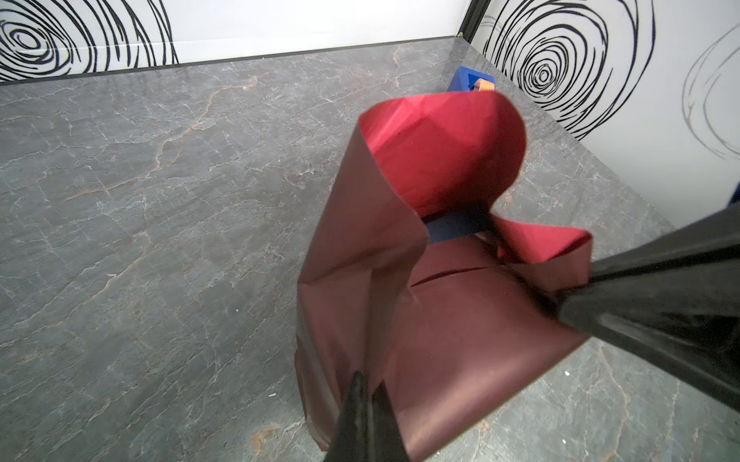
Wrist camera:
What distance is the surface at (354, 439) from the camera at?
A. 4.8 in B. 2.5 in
B.
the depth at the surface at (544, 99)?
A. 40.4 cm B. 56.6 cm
B.
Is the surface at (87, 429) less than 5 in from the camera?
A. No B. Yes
A.
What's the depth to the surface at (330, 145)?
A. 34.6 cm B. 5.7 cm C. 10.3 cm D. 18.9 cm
A.
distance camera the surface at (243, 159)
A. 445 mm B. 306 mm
B.
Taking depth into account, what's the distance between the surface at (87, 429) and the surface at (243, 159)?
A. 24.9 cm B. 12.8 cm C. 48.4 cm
A.
